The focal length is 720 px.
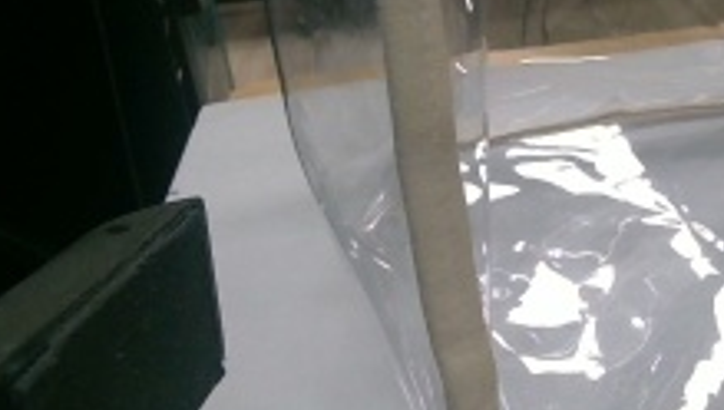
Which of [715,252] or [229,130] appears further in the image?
[229,130]

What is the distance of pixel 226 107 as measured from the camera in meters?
0.448

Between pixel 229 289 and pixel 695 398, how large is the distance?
0.166 m

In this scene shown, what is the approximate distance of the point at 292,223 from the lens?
12.17 inches

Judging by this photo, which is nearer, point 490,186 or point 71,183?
point 490,186

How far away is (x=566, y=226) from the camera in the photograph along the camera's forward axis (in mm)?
275

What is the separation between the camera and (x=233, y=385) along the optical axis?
228 millimetres

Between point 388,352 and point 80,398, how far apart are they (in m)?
0.167

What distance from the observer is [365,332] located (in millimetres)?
239

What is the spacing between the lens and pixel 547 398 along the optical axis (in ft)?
0.651

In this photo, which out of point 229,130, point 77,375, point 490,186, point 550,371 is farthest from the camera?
point 229,130

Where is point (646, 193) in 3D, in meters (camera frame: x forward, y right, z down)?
(0.289, 0.120, -0.005)

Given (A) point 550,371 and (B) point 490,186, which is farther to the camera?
(B) point 490,186

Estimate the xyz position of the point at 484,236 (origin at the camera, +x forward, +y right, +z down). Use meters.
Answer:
(0.278, 0.048, 0.012)

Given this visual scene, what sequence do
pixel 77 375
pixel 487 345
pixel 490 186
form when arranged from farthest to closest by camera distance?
pixel 490 186 > pixel 487 345 > pixel 77 375

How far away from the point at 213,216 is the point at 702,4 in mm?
321

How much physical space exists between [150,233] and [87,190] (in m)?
1.369

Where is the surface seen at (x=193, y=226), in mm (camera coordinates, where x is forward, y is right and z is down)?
(91, -19, 3)

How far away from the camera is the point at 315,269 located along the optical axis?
0.276m

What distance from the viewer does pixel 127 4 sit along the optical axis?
133.1 cm

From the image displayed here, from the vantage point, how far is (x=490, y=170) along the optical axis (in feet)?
1.071

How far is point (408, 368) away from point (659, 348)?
0.251ft

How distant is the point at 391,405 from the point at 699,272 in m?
0.117
